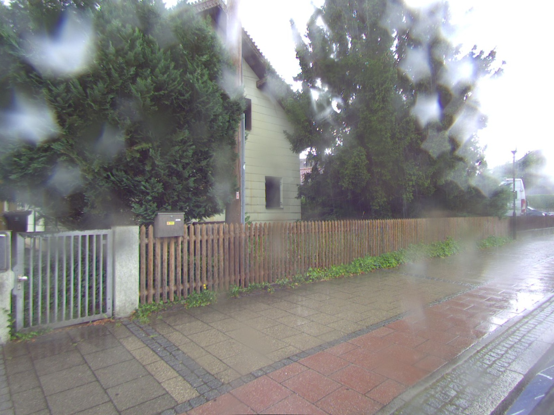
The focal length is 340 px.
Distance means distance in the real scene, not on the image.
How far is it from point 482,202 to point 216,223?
36.6 ft

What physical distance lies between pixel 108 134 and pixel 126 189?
2.42 ft

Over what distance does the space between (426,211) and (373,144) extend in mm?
5089

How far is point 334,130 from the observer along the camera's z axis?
1094 centimetres

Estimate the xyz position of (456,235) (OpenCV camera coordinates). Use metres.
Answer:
(5.61, 0.84, 10.82)

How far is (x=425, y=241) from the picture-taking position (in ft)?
31.0

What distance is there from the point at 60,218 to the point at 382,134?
706 cm

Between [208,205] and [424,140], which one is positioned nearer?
[208,205]

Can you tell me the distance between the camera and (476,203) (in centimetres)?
1353

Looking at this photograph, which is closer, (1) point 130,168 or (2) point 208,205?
(1) point 130,168

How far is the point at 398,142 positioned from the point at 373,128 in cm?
78

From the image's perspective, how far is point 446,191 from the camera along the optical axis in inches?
491

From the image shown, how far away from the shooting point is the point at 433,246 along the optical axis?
9.55 meters

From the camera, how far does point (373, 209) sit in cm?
1119

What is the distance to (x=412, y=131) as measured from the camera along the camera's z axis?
10.5 metres

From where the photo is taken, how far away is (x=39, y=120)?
12.3 ft

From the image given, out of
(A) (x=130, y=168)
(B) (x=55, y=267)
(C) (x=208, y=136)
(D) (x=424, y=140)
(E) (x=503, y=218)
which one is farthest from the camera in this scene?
(E) (x=503, y=218)

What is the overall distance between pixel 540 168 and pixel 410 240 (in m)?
33.0

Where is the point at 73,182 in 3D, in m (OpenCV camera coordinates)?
(-2.50, -0.29, 4.19)

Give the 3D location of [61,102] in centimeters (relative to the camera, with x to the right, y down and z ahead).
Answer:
(-238, -111, 375)

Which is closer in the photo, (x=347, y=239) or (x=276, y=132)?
(x=347, y=239)

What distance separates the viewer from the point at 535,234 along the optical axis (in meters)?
16.9

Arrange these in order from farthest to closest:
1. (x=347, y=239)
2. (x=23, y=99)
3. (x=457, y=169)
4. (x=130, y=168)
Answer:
1. (x=457, y=169)
2. (x=347, y=239)
3. (x=130, y=168)
4. (x=23, y=99)
